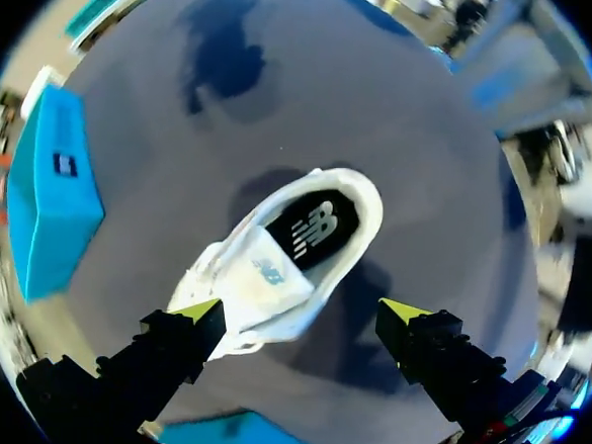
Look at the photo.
Which one is more in the foreground, the spot at pixel x=417, y=208 or the dark insole at x=314, y=228? Of the spot at pixel x=417, y=208 and the dark insole at x=314, y=228, nearest the camera position is the dark insole at x=314, y=228.
Can you estimate how far the dark insole at x=314, y=228 is from the spot at pixel x=201, y=162 in centimetres? Roughly is fine. The straight-line distance between the spot at pixel x=201, y=162 and the dark insole at x=314, y=228 is 17 cm.
depth from camera for the spot at pixel x=231, y=46
Give it in centimetres. Roughly is fine. The camera's distance to the spot at pixel x=231, y=46 comes out to 25 cm.
How far is the spot at pixel x=160, y=216 from where the picture was taken in centimetres? Roughly is fine. The camera's distance to the spot at pixel x=160, y=216 comes out to 25 cm.
Estimate the camera's range to the spot at pixel x=418, y=75. Give it in centimetres. Roughly is fine. The spot at pixel x=418, y=75 lies at roughly 24 cm from the camera.
Estimate, in the real 3D scene, the distance from the spot at pixel x=417, y=208 to the spot at pixel x=158, y=210. Give it in centimetres. Roughly is fine. Going straight from the spot at pixel x=417, y=208 to the spot at pixel x=158, y=210 covers 35 cm.
How distant is the spot at pixel x=418, y=75 from the spot at pixel x=231, y=46 in centimetres? Roughly is fine. The real-world distance between the spot at pixel x=231, y=46 and the spot at pixel x=418, y=75 is approximately 31 cm.
Distance from camera to the spot at pixel x=201, y=162: does it exceed 40 cm? Yes or no? No
